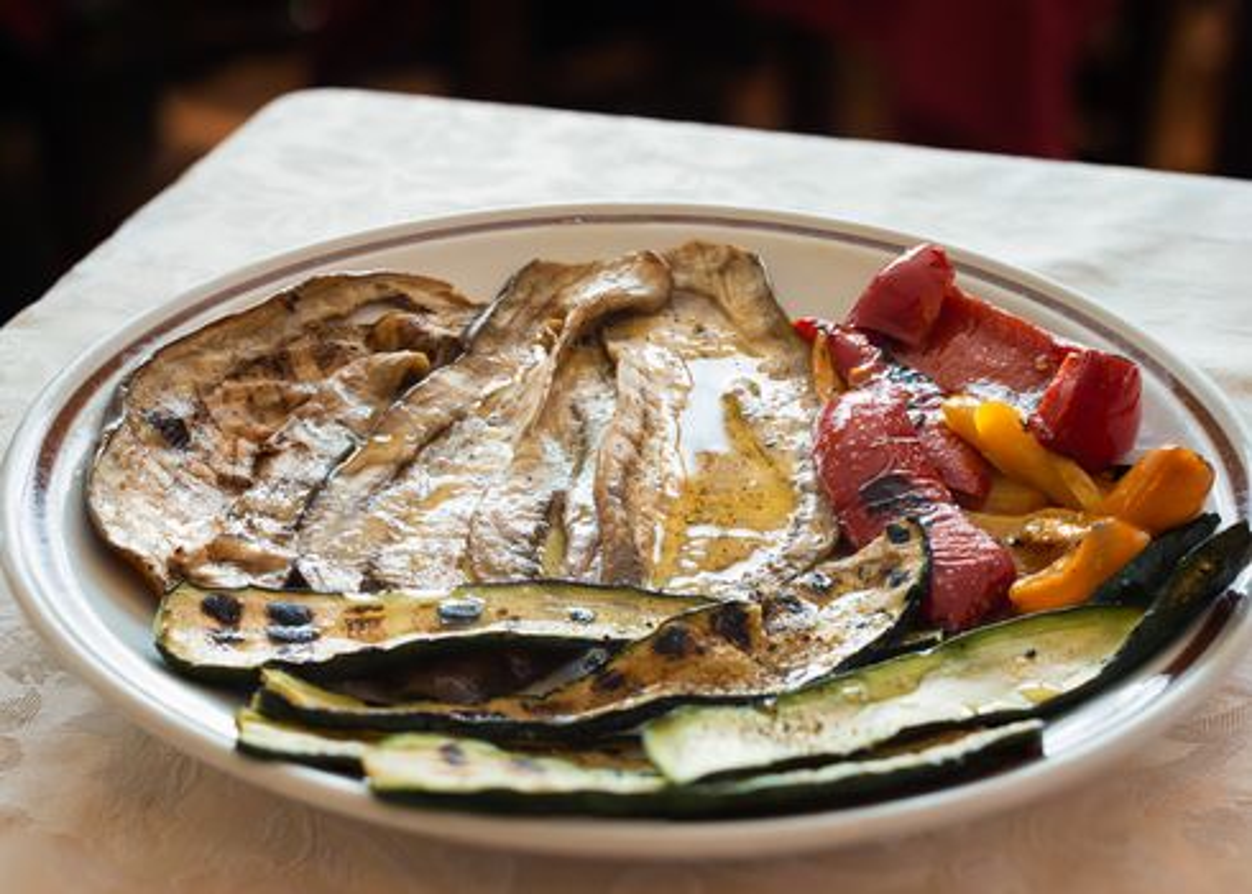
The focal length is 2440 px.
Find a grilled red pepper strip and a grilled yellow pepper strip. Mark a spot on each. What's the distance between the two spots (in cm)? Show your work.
Grilled red pepper strip: pixel (1002, 358), depth ≈ 53.6 cm
Grilled yellow pepper strip: pixel (1020, 453), depth ≈ 50.0 cm
Difference across the image ≈ 2.1 cm
Depth difference = 53.6 - 50.0 = 3.6 cm
Total distance = √(difference across the image² + depth difference²) = √(2.1² + 3.6²) = 4.2 cm
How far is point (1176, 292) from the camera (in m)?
0.624
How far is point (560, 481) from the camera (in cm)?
50.1
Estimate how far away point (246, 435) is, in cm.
51.3
